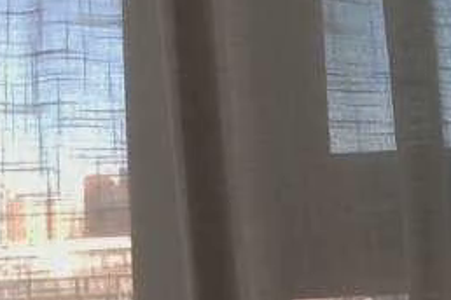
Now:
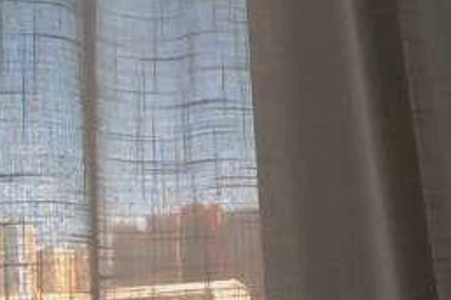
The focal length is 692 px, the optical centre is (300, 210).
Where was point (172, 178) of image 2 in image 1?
[21, 117]
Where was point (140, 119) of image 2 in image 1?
out of view
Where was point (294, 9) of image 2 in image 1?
out of view
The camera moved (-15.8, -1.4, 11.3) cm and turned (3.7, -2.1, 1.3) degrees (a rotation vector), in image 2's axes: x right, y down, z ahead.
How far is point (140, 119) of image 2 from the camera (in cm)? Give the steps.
In image 1: out of view, so can't triangulate
Depth by eye ≈ 65.4 cm
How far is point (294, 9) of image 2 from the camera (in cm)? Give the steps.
In image 1: out of view, so can't triangulate
Depth by eye ≈ 65.0 cm
